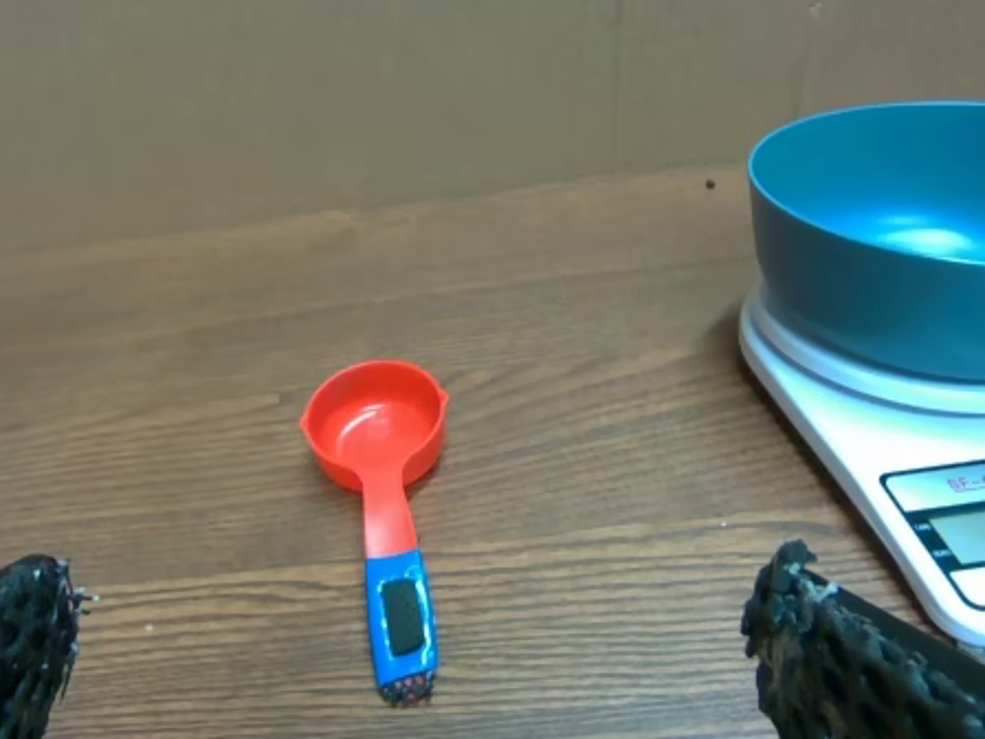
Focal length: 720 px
Is the blue bowl @ (939, 203) positioned on the right or on the left of the scoop @ (372, 418), as seen in the image? Right.
right or left: where does the blue handle @ (399, 581) have to go to get to the white scale @ (975, 465)? Right.
Robot gripper fingers open to 1 cm: is the blue handle @ (399, 581) narrow enough to fit between them? No.
Assuming the blue handle @ (399, 581) stays put, should the blue bowl @ (939, 203) be carried down or up in the picture to reach it? Down.
Hey, in this wrist-cam shot, is the blue bowl @ (939, 203) down or up from the scoop @ (372, 418)? Up.
Tell me if the white scale @ (975, 465) is up or down from the blue handle @ (399, 581) in this photo. Up.
